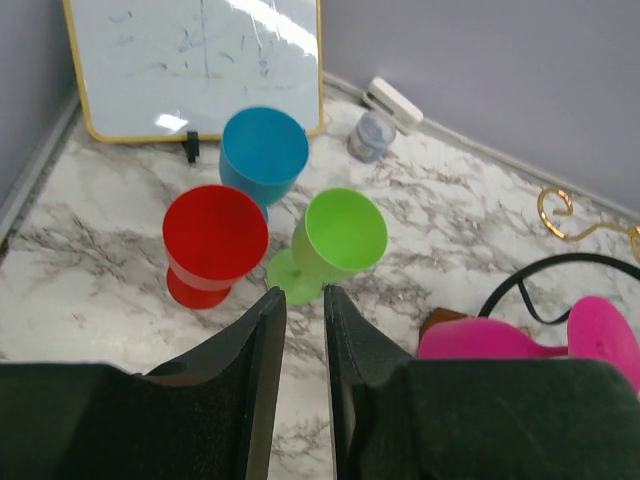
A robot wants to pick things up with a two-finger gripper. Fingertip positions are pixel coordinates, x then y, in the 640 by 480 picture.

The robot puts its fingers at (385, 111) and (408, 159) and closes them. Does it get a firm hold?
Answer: No

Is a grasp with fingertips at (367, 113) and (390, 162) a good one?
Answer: Yes

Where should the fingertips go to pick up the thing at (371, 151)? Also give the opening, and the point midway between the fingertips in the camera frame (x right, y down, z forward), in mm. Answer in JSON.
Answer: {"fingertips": [[350, 121], [390, 155]], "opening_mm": 80, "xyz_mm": [71, -162, 594]}

